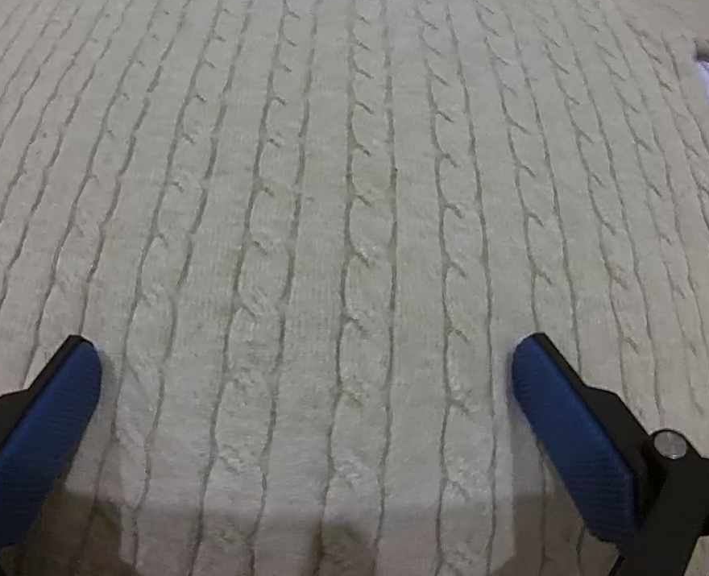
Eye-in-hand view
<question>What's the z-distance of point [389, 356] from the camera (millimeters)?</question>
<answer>about 121 millimeters</answer>
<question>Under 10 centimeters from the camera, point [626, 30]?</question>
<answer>no</answer>
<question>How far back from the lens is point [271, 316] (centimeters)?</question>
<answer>about 12.2 centimeters</answer>
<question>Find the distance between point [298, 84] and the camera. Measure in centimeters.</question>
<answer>about 16.0 centimeters</answer>
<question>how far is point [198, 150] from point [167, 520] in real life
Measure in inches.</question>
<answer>about 4.2 inches</answer>
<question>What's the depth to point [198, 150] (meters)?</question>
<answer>about 0.143 meters</answer>
